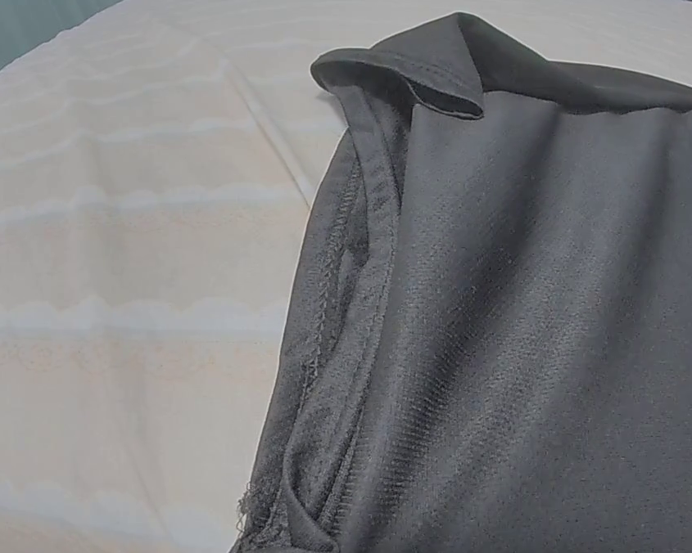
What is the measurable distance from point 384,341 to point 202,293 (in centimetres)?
7.5

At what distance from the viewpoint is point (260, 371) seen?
13.3 cm

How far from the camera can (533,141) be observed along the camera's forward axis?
0.692 feet

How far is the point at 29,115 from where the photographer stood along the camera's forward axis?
0.322 meters

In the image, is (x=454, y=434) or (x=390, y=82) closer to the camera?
(x=454, y=434)

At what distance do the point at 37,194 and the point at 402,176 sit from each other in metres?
0.203

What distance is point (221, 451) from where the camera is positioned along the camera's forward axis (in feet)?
0.380

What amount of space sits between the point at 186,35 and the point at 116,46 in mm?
98

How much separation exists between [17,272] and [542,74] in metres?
0.306

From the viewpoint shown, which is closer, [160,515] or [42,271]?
[160,515]

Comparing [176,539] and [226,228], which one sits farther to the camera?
[226,228]

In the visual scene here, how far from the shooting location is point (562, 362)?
4.93 inches

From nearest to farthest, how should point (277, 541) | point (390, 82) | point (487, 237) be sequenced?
1. point (277, 541)
2. point (487, 237)
3. point (390, 82)

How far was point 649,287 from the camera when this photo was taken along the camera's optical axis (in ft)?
0.490

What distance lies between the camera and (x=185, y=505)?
4.19 inches

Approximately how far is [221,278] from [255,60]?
0.242 m

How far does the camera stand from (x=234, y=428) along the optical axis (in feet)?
0.395

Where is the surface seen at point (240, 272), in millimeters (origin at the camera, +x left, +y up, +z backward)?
(41, 3, -165)

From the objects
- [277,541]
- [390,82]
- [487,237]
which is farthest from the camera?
[390,82]

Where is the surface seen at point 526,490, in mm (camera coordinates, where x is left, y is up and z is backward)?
(-52, -55, -103)

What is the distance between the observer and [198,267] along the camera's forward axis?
16.7 cm

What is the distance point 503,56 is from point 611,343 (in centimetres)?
18.9

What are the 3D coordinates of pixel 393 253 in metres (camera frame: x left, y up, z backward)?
(-0.016, 0.008, -0.149)
